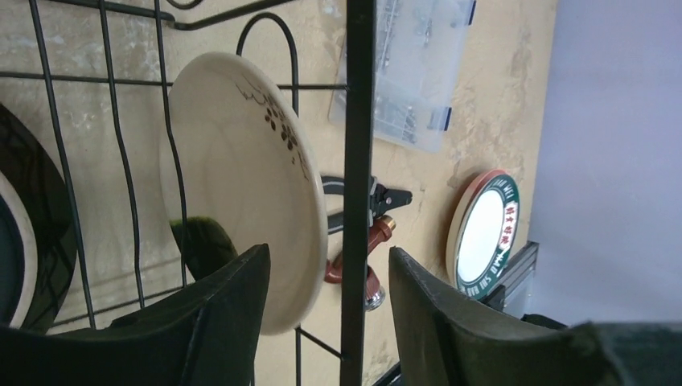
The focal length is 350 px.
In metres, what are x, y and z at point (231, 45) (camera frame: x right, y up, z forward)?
(-0.082, 0.107, 0.247)

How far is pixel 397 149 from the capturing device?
40.4 centimetres

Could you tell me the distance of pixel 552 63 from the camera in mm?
733

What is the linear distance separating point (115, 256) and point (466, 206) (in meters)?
0.411

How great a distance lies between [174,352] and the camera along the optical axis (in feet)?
0.214

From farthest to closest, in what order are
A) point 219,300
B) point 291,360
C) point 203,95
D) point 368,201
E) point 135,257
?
point 291,360 > point 135,257 > point 203,95 > point 368,201 > point 219,300

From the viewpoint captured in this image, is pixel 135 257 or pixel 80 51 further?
pixel 135 257

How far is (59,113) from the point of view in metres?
0.190

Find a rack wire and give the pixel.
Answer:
[356,193]

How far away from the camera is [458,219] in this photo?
48.2cm

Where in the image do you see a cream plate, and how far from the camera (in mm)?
[241,185], 182 mm

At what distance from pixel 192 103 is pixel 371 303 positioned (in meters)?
0.269

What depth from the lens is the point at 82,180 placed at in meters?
0.203

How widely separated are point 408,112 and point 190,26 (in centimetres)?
21.9

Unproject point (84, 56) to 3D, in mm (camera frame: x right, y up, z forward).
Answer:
(-147, 77, 192)

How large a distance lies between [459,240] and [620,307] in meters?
0.569

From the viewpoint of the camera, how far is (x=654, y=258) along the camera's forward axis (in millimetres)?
693

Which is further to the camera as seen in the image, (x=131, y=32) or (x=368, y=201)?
(x=131, y=32)

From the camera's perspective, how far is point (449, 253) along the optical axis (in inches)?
19.36
